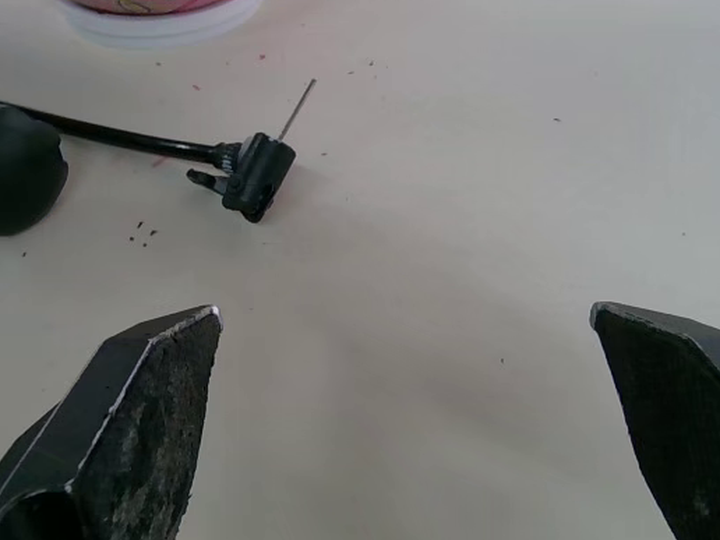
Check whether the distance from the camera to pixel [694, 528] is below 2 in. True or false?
False

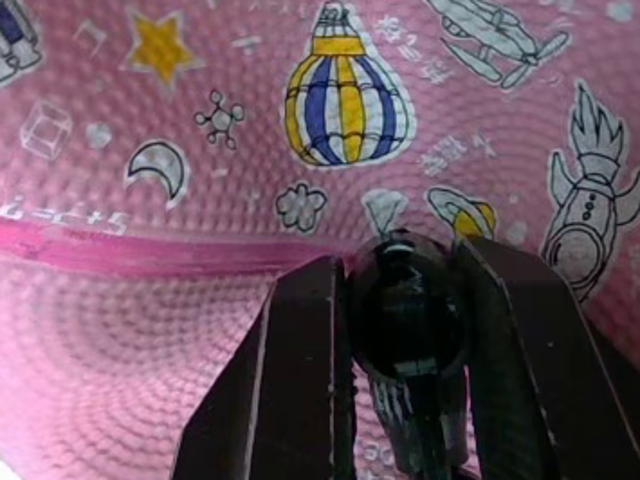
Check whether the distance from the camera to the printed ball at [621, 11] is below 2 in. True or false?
False

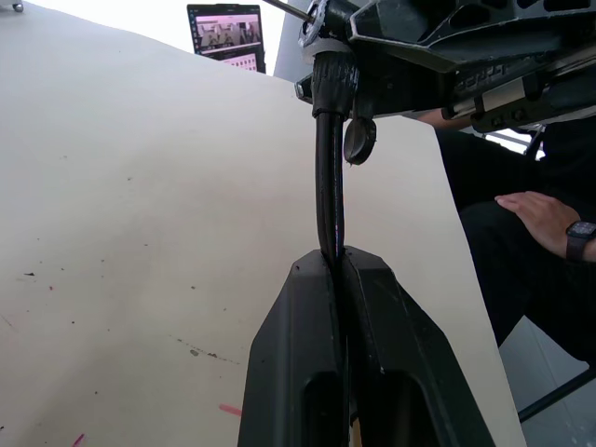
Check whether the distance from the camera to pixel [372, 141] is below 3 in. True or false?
False

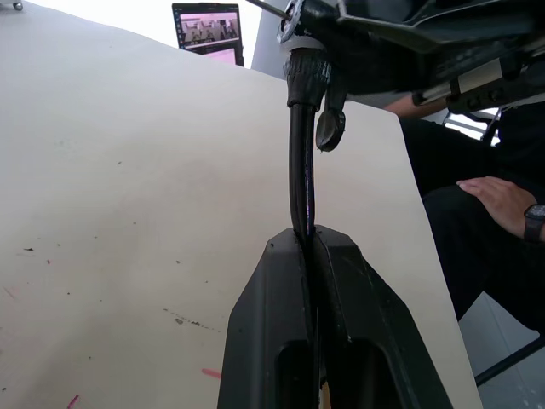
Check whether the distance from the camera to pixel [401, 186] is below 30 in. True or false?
True

